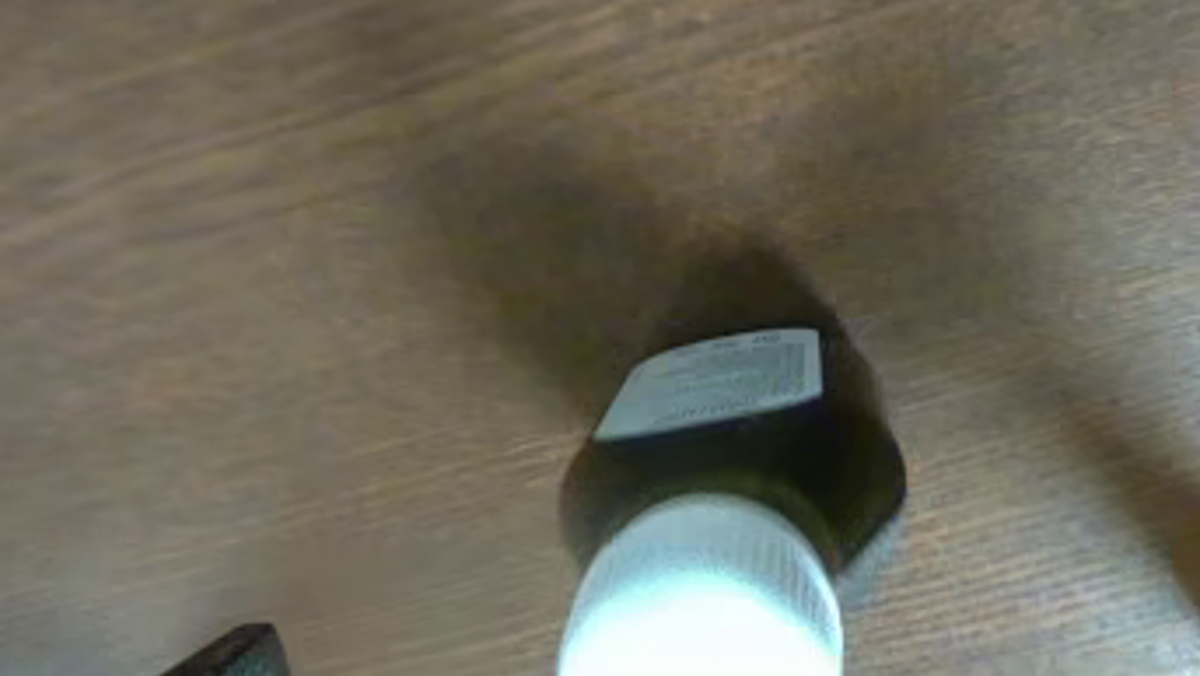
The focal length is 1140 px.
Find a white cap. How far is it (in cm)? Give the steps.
Position in the image: (704, 621)
Edge pixels: (561, 663), (841, 663)
Size in pixels = 841 − 561 = 280 px
Actual size ≈ 2.9 cm
Depth = focal length × actual size / size in pixels = 1140 × 2.9 / 280 = 11.8 cm
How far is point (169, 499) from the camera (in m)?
0.24
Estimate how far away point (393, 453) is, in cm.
23.4
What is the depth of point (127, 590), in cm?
24.4
